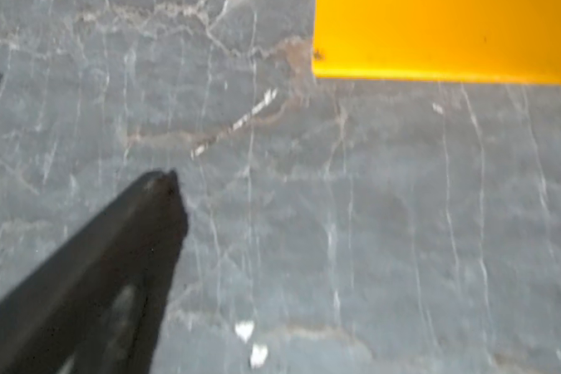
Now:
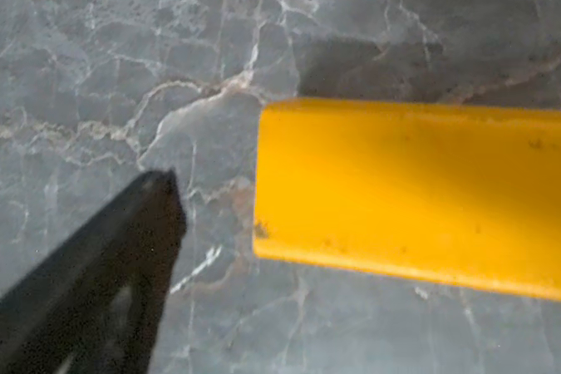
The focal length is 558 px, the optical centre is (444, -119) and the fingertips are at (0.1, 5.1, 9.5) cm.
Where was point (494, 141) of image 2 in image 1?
out of view
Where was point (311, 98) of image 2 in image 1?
out of view
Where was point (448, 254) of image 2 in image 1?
[463, 59]
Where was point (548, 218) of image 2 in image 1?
[536, 27]
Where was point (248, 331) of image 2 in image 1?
[299, 150]
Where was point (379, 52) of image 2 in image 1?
out of view
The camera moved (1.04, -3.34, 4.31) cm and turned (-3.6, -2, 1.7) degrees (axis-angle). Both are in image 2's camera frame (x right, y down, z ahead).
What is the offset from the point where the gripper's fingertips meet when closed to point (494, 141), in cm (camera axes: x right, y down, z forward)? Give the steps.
Same point in image 1: out of view, so can't triangulate
Estimated depth: about 11.0 cm
Right of the camera: about 1.0 cm
Down from the camera: about 4.8 cm
Offset = (right, down, depth) - fingertips = (1.0, 4.8, 11.0) - (0.1, 5.1, 9.5) = (0.9, -0.3, 1.5) cm
Between the fingers? maybe
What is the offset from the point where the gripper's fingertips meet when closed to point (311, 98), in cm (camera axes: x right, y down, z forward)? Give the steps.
Same point in image 1: out of view, so can't triangulate
Estimated depth: about 13.0 cm
Right of the camera: about -3.1 cm
Down from the camera: about 4.7 cm
Offset = (right, down, depth) - fingertips = (-3.1, 4.7, 13.0) - (0.1, 5.1, 9.5) = (-3.2, -0.4, 3.5) cm
Between the fingers? no
